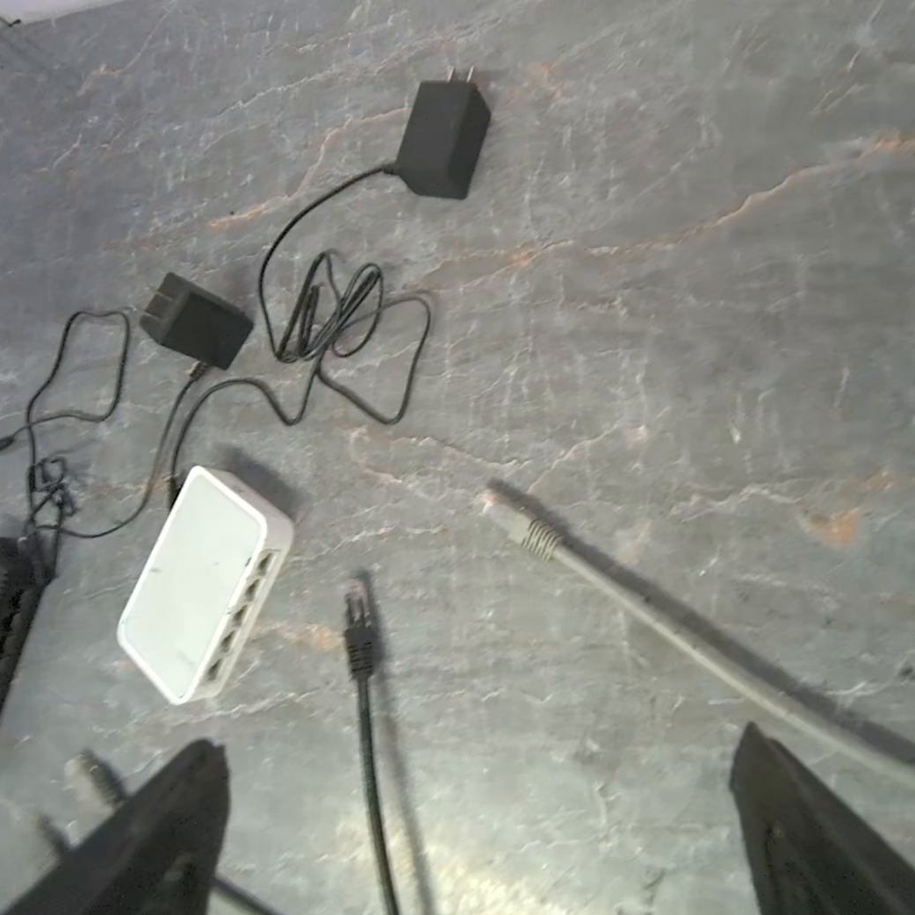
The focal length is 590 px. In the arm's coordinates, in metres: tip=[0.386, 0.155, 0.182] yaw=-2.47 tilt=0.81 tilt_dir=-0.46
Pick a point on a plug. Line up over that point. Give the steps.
Plug: at (445, 133)
Going straight down, the gripper lands at: (642, 665)
Error right in the image ≈ -0.076 m
Error up in the image ≈ 0.242 m
Image right, in the arm's axes = (cos(yaw), sin(yaw)) = (cos(-2.47), sin(-2.47)) = (-0.783, -0.622)
Image up, in the arm's axes = (-sin(yaw), cos(yaw)) = (0.622, -0.783)
Move = error right * image right + error up * image up = -0.076 * (-0.783, -0.622) + 0.242 * (0.622, -0.783) = (0.210, -0.142) m
New position = tip + move = (0.386, 0.155) + (0.210, -0.142) = (0.596, 0.013) m
Length of the move = sqrt(0.210^2 + (-0.142)^2) = 0.254 m
Lined up already (within 0.02 m)? 0.254 >= 0.02, so no
